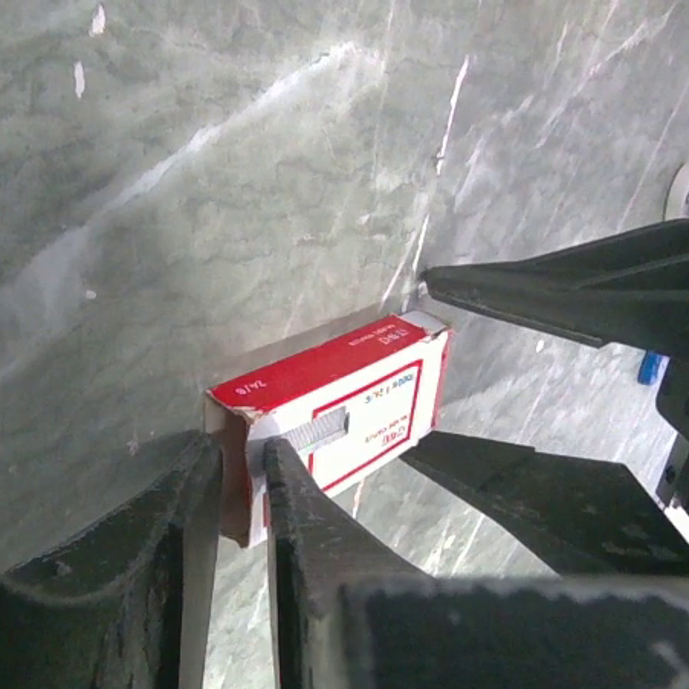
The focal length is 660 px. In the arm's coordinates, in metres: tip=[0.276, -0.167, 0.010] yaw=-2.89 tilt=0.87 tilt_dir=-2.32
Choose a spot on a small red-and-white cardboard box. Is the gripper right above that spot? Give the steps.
Small red-and-white cardboard box: pixel (349, 396)
Spot straight below the gripper: (241, 448)
Gap right in the picture: about 0.031 m
Gap up in the picture: about 0.003 m
Picture right, in the arm's axes = (cos(yaw), sin(yaw)) = (cos(-2.89), sin(-2.89)) = (-0.969, -0.249)
Picture up, in the arm's axes = (-sin(yaw), cos(yaw)) = (0.249, -0.969)
Move = gap right * picture right + gap up * picture up = 0.031 * (-0.969, -0.249) + 0.003 * (0.249, -0.969) = (-0.029, -0.011) m
New position = tip + move = (0.276, -0.167) + (-0.029, -0.011) = (0.247, -0.178) m
Length of the move = sqrt((-0.029)^2 + (-0.011)^2) = 0.031 m
Lined up (within 0.02 m)? 0.031 >= 0.02, so no
